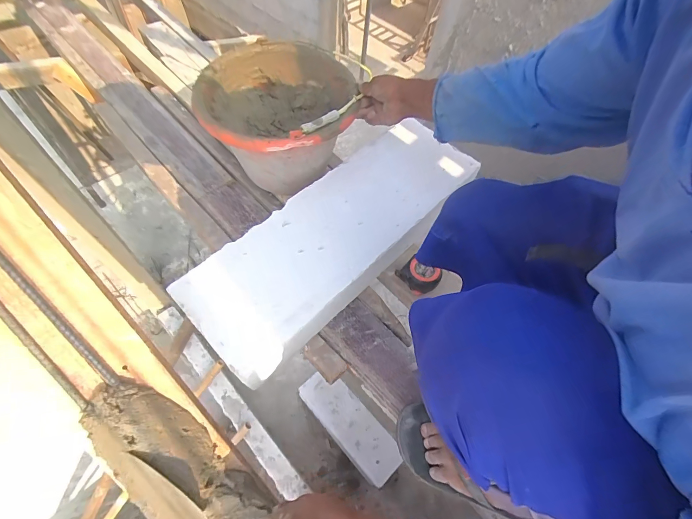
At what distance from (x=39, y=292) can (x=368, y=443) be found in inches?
58.88

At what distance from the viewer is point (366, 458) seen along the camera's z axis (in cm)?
152.0

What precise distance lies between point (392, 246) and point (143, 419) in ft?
1.370

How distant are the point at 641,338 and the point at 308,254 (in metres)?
0.433

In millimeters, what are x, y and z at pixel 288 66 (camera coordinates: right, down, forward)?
(-113, -377, 655)

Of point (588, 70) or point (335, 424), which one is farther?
point (335, 424)

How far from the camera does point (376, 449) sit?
151.9 cm

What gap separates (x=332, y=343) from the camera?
22.87 inches

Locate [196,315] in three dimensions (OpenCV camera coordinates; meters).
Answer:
(-0.217, 0.081, 0.486)

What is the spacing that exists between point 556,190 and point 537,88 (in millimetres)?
130

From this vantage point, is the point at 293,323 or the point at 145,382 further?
the point at 293,323

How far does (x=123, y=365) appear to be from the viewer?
379 millimetres

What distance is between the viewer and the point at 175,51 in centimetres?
80.8

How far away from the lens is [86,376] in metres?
0.366

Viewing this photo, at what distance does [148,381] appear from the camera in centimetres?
38.9

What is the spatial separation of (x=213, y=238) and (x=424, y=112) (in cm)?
44.2

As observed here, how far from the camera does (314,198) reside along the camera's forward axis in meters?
0.601

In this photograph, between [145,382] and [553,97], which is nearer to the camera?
[553,97]

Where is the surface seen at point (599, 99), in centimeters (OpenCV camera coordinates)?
(21.9, -13.9, 28.9)

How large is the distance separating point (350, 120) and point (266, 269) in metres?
0.304

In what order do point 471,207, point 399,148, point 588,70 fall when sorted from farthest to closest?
point 399,148 → point 471,207 → point 588,70

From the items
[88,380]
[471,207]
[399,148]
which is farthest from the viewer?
[399,148]

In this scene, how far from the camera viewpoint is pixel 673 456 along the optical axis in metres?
0.159
